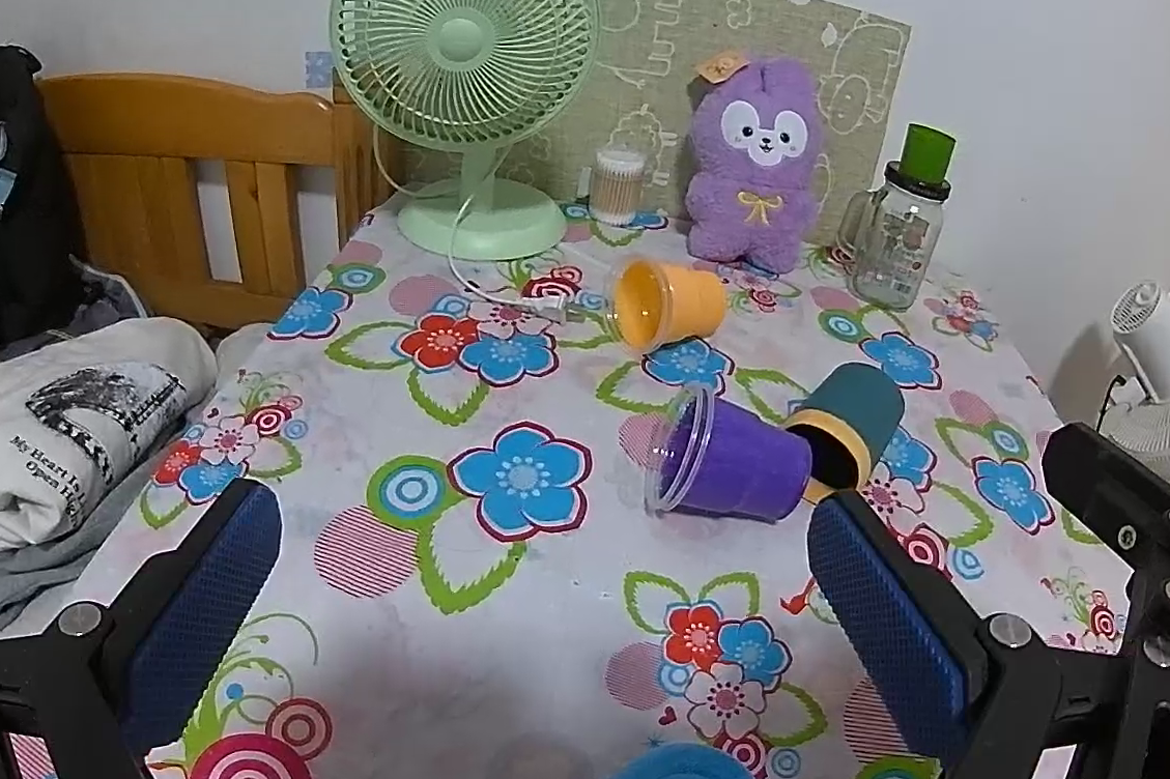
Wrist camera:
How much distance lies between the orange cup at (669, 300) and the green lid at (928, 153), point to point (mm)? around 320 mm
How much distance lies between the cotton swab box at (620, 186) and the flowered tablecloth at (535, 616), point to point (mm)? around 486 mm
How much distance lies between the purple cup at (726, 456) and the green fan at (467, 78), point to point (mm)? around 337 mm
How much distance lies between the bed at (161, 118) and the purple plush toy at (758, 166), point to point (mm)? around 729 mm
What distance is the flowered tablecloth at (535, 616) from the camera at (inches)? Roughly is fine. around 11 in
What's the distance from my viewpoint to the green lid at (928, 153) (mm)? around 520 mm
